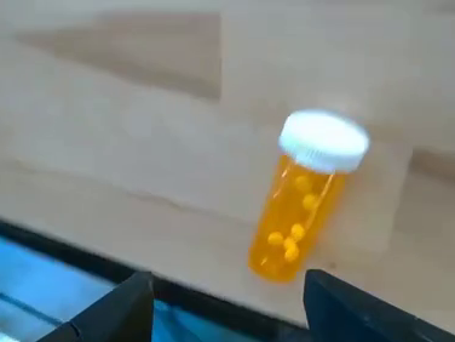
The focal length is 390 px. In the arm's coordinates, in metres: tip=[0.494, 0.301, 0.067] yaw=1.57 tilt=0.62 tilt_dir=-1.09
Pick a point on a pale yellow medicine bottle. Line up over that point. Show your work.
Pale yellow medicine bottle: at (323, 140)
Where the gripper would land: (297, 205)
Gap right in the image ≈ 0.005 m
Gap up in the image ≈ 0.028 m
Image right, in the arm's axes = (cos(yaw), sin(yaw)) = (cos(1.57), sin(1.57)) = (0.001, 1.000)
Image up, in the arm's axes = (-sin(yaw), cos(yaw)) = (-1.000, 0.001)
Move = gap right · image right + gap up · image up = 0.005 · (0.001, 1.000) + 0.028 · (-1.000, 0.001) = (-0.028, 0.005) m
Goal = tip + move = (0.494, 0.301) + (-0.028, 0.005) = (0.466, 0.306) m
Length of the move = √((-0.028)² + 0.005²) = 0.028 m
Lined up before the move (within 0.02 m)? 0.028 ≥ 0.02, so no
